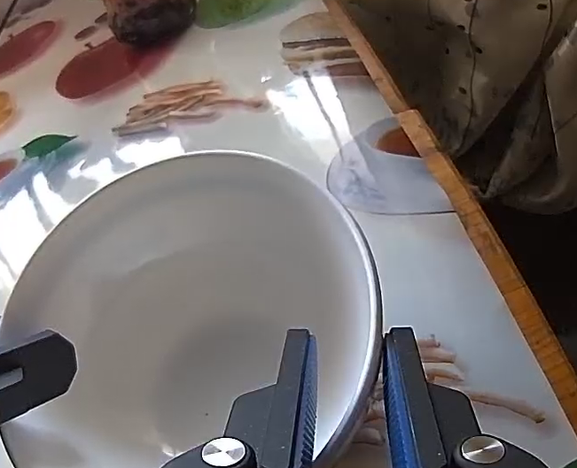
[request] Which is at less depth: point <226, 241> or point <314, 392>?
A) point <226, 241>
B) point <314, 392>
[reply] B
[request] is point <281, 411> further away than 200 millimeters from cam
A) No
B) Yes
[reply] A
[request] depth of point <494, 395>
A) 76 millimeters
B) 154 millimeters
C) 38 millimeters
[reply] B
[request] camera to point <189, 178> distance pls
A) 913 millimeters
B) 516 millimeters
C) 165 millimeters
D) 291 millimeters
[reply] C
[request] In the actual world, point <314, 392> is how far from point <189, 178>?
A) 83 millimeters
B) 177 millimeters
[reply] A
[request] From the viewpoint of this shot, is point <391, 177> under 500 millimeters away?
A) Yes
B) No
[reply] A
